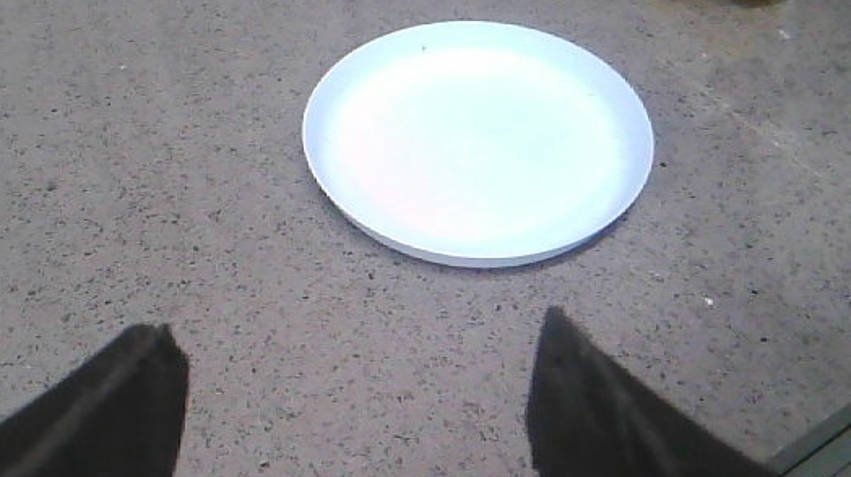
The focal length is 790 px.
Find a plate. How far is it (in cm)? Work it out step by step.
Location: (481, 145)
Endpoints: (304, 144), (652, 144)
Span in pixels = 652 - 304 = 348 px
Actual span ≈ 18.0 cm
Depth = focal length · actual span / span in pixels = 790 · 18.0 / 348 = 40.9 cm
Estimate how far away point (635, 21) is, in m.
0.513
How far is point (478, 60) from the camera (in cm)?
47.9
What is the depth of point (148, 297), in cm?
37.8
